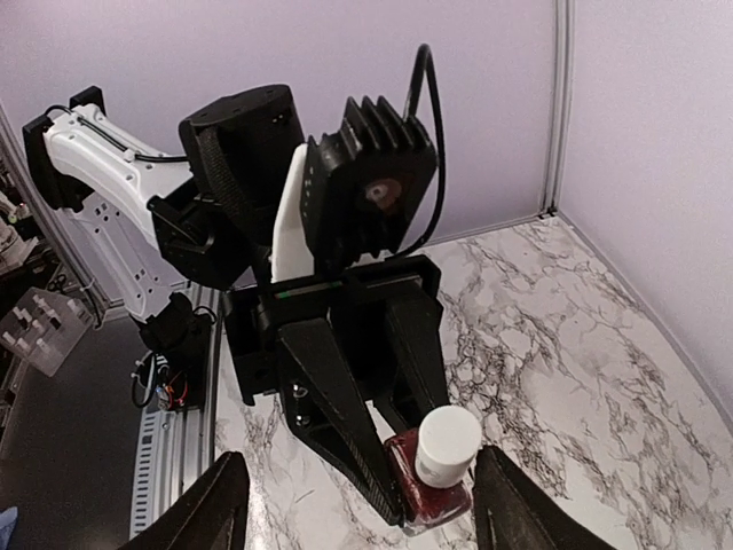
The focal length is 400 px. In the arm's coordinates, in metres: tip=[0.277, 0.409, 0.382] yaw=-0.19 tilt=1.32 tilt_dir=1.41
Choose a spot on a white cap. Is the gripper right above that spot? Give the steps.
White cap: at (449, 435)
Where the gripper would land: (372, 505)
Offset right in the image ≈ 0.024 m
Offset up in the image ≈ 0.005 m
Image right, in the arm's axes = (cos(yaw), sin(yaw)) = (cos(-0.19), sin(-0.19)) = (0.982, -0.189)
Image up, in the arm's axes = (-sin(yaw), cos(yaw)) = (0.189, 0.982)
Move = offset right * image right + offset up * image up = 0.024 * (0.982, -0.189) + 0.005 * (0.189, 0.982) = (0.025, 0.000) m
New position = tip + move = (0.277, 0.409) + (0.025, 0.000) = (0.302, 0.409) m
Distance to move = sqrt(0.025^2 + 0.000^2) = 0.025 m
Lined up (within 0.02 m)? 0.025 >= 0.02, so no
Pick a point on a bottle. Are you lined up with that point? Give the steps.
Bottle: at (431, 457)
Where the gripper would land: (372, 505)
Offset right in the image ≈ 0.018 m
Offset up in the image ≈ 0.000 m
Image right, in the arm's axes = (cos(yaw), sin(yaw)) = (cos(-0.19), sin(-0.19)) = (0.982, -0.189)
Image up, in the arm's axes = (-sin(yaw), cos(yaw)) = (0.189, 0.982)
Move = offset right * image right + offset up * image up = 0.018 * (0.982, -0.189) + 0.000 * (0.189, 0.982) = (0.018, -0.003) m
New position = tip + move = (0.277, 0.409) + (0.018, -0.003) = (0.295, 0.406) m
Distance to move = sqrt(0.018^2 + (-0.003)^2) = 0.018 m
Lined up (within 0.02 m)? 0.018 < 0.02, so yes
